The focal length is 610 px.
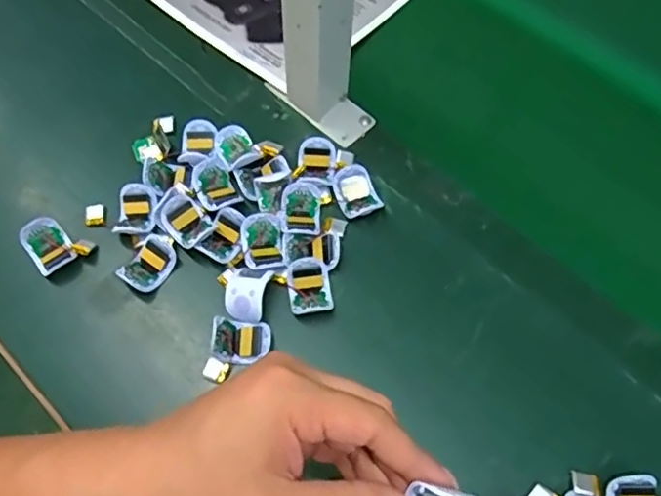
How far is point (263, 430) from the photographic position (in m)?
0.255

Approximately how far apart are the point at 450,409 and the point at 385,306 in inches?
3.38

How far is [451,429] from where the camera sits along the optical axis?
41.4 centimetres

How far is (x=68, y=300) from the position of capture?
0.460 meters

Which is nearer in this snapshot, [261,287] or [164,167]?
[261,287]

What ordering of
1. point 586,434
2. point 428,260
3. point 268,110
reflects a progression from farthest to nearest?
point 268,110 > point 428,260 > point 586,434

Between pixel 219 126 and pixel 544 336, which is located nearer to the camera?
pixel 544 336

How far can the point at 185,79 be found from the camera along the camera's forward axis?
1.775ft

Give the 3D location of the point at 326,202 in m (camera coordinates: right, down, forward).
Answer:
(-0.003, -0.036, 0.481)

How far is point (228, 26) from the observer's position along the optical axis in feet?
1.837

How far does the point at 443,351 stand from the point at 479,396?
39 millimetres

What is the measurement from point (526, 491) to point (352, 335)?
0.493 feet

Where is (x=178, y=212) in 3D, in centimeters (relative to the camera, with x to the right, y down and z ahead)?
(-11.6, -2.7, 46.1)

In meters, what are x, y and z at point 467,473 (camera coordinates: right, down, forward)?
(0.088, 0.145, 0.400)

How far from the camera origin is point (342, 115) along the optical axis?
51.6 centimetres

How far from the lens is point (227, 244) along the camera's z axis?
1.521 feet

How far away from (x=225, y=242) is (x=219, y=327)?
72mm

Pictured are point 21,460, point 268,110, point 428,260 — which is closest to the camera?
point 21,460

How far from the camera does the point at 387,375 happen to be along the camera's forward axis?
0.432 metres

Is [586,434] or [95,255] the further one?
[95,255]

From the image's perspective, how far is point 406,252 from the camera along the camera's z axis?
0.471 m

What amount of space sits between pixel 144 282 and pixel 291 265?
0.110m
